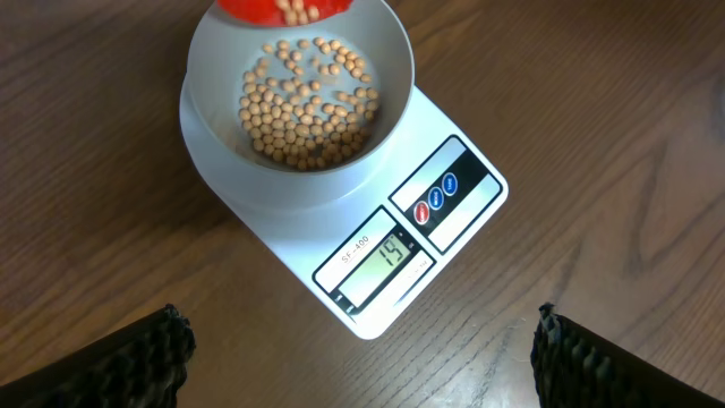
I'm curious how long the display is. 2.0 inches end to end.
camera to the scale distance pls That's 9.8 inches.
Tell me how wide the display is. About 0.7 inches.
